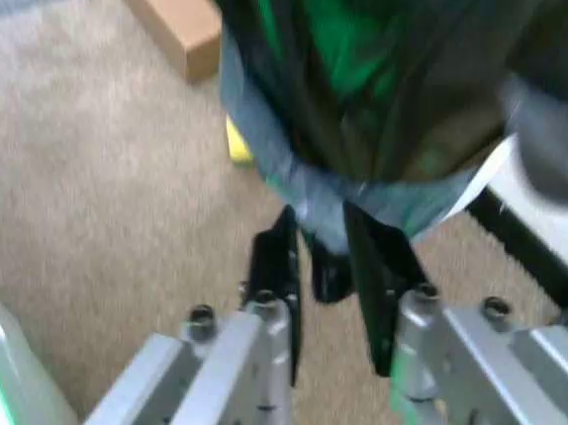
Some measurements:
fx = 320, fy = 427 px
In terms of distance to the camera, which is greater: the surface at (x=358, y=419) or the surface at (x=101, y=225)? Reply in plain English.
The surface at (x=101, y=225), I'd say.
Measure the straight-line distance from the surface at (x=101, y=225) to the surface at (x=191, y=69). Reply in plain English.
~9.7 inches
Distance from camera to the surface at (x=191, y=69): does it exceed 11 inches? Answer yes or no.
Yes.
